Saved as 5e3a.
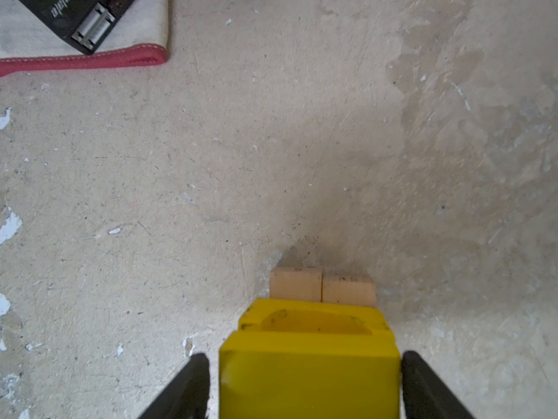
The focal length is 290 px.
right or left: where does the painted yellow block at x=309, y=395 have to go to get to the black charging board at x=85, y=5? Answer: left
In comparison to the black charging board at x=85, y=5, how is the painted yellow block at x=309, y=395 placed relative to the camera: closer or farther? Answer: closer
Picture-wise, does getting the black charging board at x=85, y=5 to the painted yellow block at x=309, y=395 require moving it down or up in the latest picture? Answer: down
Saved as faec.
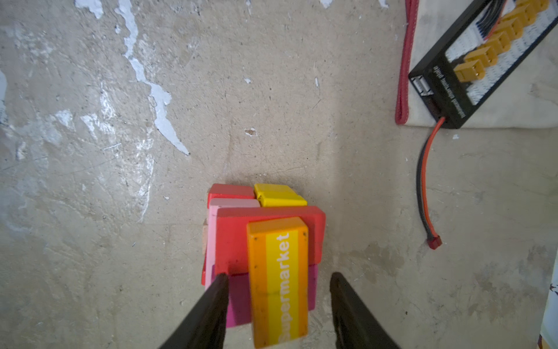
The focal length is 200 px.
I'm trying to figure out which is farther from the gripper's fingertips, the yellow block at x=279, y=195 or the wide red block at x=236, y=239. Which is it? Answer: the yellow block
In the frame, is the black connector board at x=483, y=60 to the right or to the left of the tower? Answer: right
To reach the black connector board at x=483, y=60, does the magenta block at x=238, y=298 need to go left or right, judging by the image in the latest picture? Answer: right
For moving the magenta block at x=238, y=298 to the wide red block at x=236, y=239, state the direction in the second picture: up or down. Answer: up
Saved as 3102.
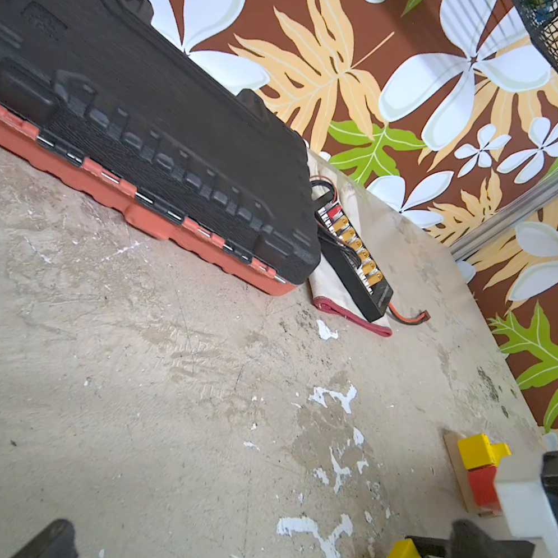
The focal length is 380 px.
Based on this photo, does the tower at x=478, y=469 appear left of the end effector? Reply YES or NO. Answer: NO
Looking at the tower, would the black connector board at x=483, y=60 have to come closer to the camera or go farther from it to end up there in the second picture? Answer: closer
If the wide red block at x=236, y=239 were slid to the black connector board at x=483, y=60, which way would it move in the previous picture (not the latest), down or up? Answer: up
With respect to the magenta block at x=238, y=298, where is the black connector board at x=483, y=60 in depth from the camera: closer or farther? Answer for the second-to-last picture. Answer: farther
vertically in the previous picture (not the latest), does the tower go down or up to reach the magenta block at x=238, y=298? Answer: down
